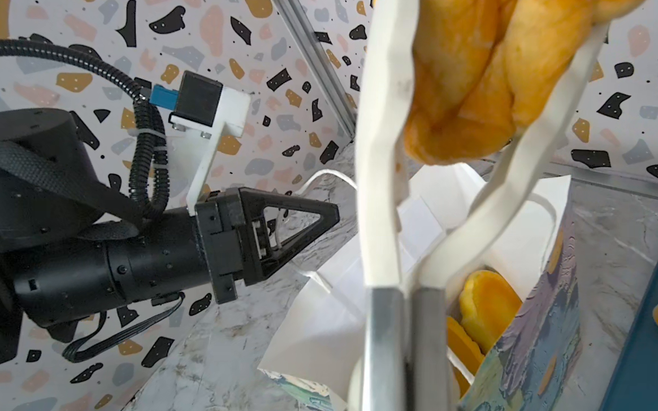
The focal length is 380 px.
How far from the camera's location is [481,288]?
0.360 metres

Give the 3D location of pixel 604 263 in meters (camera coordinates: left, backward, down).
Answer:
(-0.346, -0.419, 0.069)

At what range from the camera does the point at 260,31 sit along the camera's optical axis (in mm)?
748

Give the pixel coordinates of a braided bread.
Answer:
(526,11)

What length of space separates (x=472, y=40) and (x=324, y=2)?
26.78 inches

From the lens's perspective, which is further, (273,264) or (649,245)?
(649,245)

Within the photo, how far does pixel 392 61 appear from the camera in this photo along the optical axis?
81 mm

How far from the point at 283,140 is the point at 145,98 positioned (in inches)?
21.41

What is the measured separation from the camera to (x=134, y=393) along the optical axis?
77.0 centimetres

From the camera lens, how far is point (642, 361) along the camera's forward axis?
33.6 cm

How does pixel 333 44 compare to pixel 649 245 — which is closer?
pixel 649 245

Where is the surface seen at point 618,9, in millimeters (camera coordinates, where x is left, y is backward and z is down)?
(-73, -84, -47)

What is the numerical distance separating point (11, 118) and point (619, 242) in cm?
58.1

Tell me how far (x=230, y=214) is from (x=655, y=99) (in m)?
0.494

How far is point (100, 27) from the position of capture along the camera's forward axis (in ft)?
2.037

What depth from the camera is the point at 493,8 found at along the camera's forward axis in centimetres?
9.0

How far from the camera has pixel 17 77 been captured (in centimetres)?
58.5

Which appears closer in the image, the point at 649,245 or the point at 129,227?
the point at 129,227
